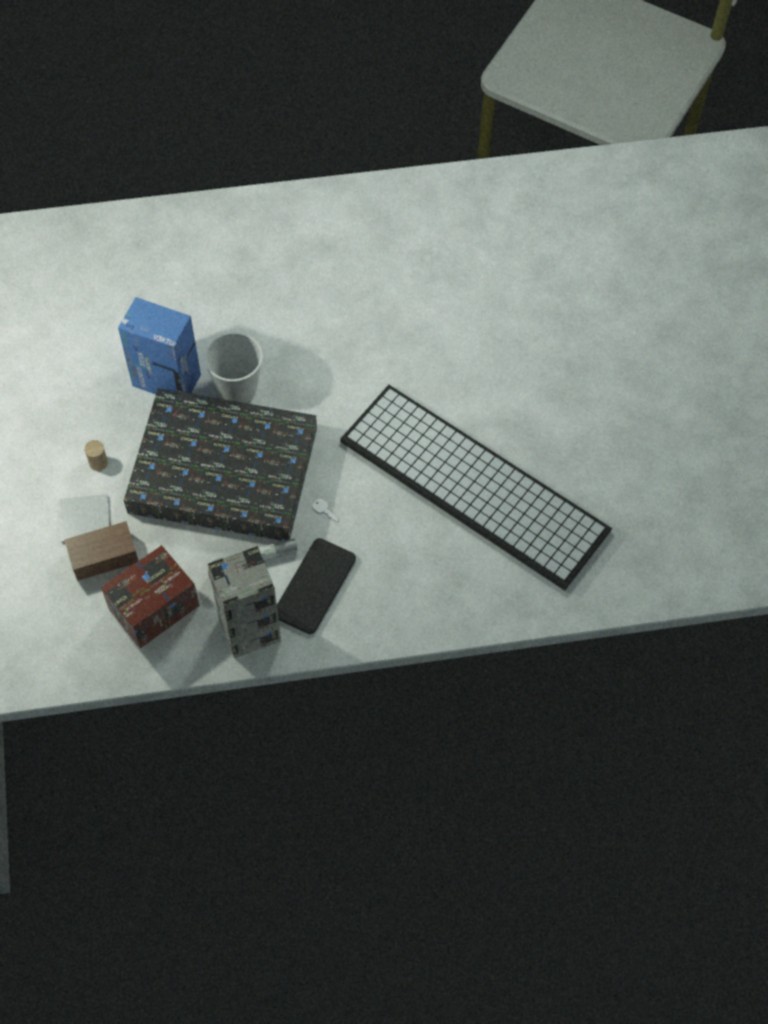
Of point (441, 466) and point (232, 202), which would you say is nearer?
point (441, 466)

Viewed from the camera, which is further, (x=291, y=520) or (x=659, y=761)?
(x=659, y=761)

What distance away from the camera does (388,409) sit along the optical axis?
2.480 m

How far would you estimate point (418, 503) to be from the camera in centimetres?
242.1

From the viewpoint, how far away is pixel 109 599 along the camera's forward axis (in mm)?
2259

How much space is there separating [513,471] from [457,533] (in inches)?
5.41

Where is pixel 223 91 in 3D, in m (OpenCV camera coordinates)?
(-0.419, -1.096, 4.020)

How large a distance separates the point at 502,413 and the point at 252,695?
104.1cm

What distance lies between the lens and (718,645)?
3.316 m

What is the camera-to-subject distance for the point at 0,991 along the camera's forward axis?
296.6 centimetres

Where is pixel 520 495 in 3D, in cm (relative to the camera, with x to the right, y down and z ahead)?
(21.3, -2.6, 241.1)

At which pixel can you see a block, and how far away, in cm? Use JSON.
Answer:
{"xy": [101, 550], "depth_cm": 233.2}

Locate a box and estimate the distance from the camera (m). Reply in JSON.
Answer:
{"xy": [245, 601], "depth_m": 2.141}

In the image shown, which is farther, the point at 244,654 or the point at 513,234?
the point at 513,234

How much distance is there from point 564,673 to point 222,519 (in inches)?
45.90

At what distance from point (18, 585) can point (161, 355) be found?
1.360ft

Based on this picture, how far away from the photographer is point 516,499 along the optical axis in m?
2.407

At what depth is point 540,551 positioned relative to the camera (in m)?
2.369

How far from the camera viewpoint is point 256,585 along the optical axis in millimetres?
2138
